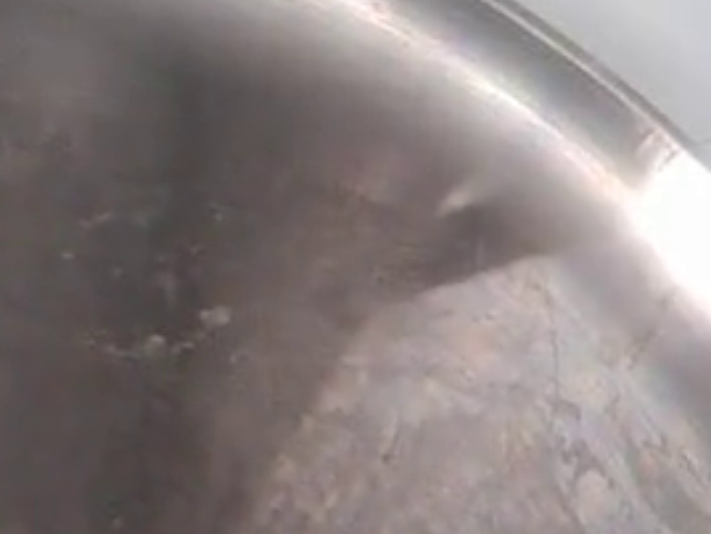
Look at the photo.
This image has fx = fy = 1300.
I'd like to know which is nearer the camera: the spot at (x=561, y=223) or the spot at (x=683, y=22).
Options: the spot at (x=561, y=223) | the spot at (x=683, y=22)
the spot at (x=561, y=223)
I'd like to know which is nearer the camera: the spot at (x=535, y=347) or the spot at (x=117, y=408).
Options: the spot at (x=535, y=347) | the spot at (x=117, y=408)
the spot at (x=117, y=408)
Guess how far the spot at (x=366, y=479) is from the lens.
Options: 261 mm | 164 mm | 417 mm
164 mm
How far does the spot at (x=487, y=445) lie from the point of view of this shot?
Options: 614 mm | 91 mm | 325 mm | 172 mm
172 mm
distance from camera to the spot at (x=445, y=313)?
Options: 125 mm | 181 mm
181 mm
